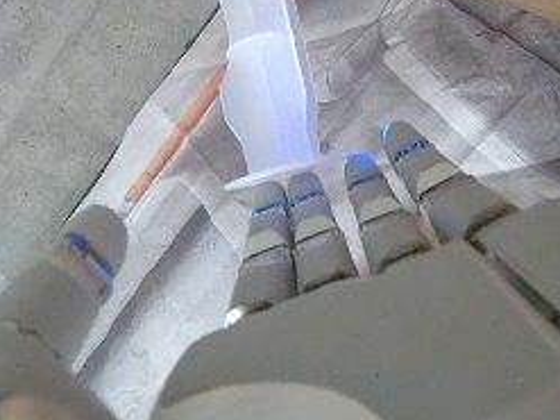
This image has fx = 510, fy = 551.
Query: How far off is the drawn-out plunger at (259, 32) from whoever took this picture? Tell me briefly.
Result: Roughly 16.9 cm.
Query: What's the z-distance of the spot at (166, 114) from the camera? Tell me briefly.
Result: About 91.1 cm from the camera.
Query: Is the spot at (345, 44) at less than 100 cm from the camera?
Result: yes
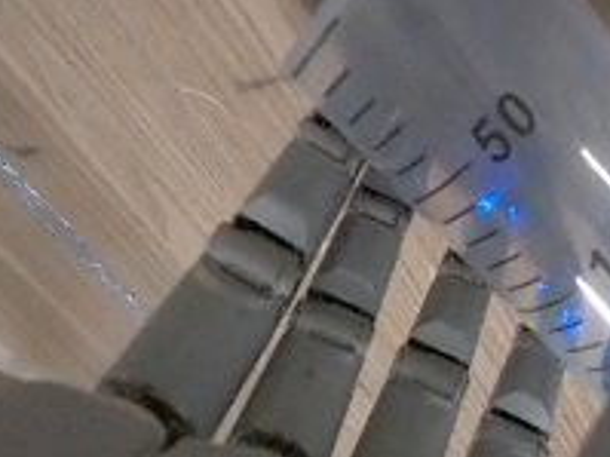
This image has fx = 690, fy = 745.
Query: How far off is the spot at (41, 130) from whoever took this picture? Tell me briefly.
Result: Roughly 30.2 cm.
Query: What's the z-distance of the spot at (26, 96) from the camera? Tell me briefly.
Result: About 28.8 cm from the camera.
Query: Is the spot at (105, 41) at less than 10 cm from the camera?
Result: no
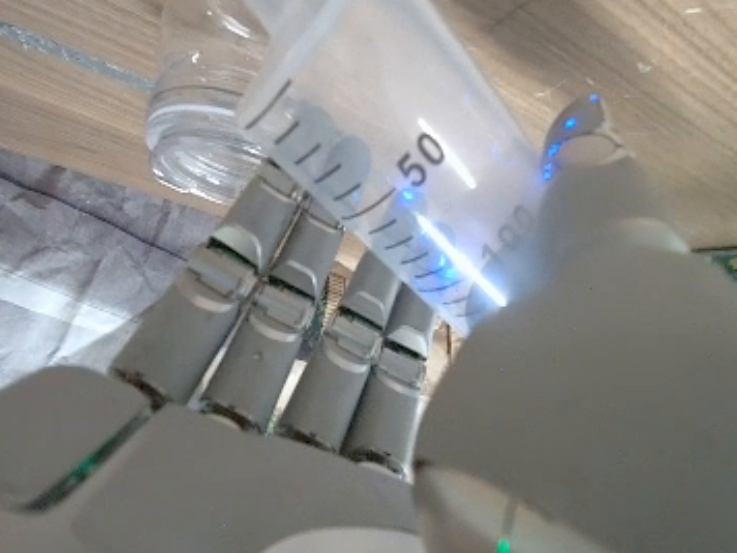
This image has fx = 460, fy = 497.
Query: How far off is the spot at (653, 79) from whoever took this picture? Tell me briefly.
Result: Roughly 25.6 cm.
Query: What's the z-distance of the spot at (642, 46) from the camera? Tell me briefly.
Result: About 23.5 cm from the camera.
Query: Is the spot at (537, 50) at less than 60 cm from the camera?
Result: yes
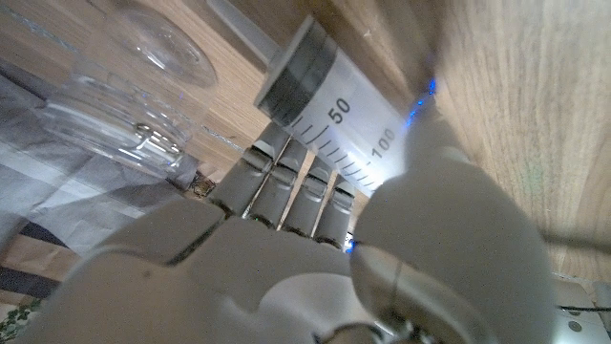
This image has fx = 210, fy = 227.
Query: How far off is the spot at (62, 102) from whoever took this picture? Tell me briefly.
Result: Roughly 12.0 cm.
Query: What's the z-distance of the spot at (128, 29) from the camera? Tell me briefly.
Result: About 16.0 cm from the camera.
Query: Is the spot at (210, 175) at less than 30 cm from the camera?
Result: no
